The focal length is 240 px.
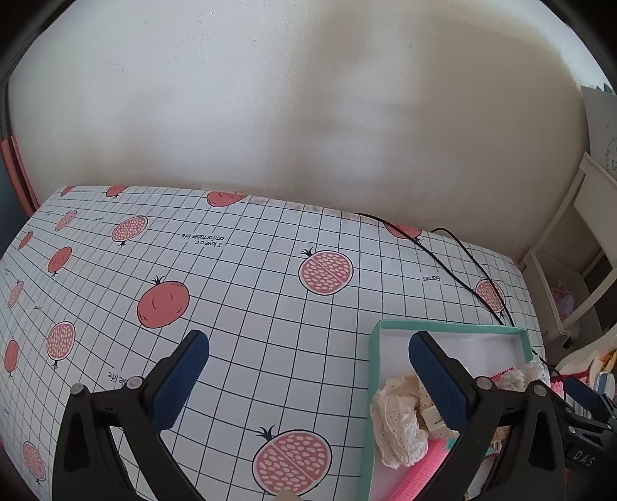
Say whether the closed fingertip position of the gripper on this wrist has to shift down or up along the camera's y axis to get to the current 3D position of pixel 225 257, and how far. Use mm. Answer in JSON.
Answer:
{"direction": "up", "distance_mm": 45}

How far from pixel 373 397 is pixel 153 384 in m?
0.152

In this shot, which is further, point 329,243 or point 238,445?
point 329,243

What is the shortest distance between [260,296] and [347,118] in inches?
11.32

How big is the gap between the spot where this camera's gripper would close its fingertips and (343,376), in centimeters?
10.6

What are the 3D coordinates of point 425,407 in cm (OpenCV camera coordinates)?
(9.4, 11.3, 14.6)

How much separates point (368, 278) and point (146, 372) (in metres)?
0.270

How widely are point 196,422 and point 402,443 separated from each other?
0.559 feet

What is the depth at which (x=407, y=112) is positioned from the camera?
27.6cm

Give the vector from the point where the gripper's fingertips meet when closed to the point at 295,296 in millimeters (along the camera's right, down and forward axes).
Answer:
(-12, -1, 125)

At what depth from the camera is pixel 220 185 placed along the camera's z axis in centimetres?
44.0

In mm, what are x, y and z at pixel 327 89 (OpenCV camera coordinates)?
(29, -260, 278)

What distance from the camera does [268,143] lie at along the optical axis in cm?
36.3

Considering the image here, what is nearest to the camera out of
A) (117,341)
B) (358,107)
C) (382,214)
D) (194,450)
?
(194,450)

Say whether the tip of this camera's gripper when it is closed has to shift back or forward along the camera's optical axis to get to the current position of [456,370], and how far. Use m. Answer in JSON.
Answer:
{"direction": "back", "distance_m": 0.060}

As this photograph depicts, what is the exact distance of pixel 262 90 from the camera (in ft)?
0.960

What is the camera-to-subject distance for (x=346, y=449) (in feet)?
0.515

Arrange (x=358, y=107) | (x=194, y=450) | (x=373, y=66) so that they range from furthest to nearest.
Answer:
(x=358, y=107)
(x=373, y=66)
(x=194, y=450)

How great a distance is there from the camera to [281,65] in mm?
257

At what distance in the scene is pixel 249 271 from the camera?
272 millimetres

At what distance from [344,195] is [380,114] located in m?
0.164

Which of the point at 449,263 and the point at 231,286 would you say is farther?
the point at 449,263

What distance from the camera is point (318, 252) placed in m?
0.301

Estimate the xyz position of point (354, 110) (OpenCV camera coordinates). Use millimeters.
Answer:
(71, -232, 296)

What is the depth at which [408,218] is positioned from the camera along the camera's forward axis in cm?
41.5

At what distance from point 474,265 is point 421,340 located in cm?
30.8

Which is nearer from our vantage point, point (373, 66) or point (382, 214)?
point (373, 66)
